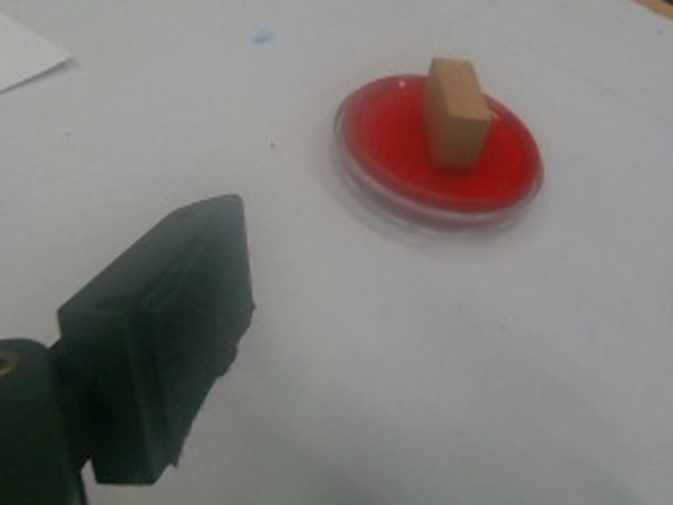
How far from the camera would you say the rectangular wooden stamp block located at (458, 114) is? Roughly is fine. 18cm
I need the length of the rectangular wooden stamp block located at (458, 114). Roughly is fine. 4cm
